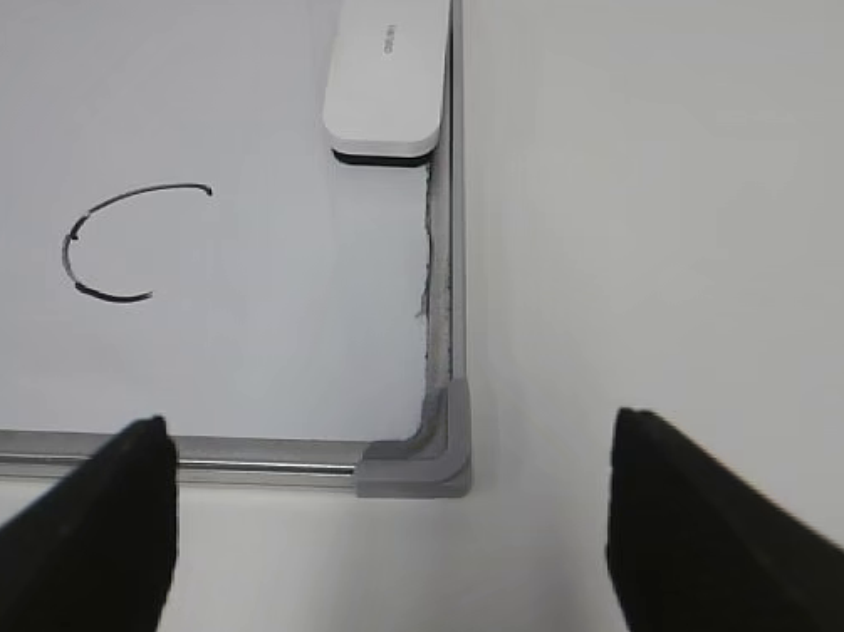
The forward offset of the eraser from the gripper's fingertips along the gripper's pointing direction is 360 millimetres.
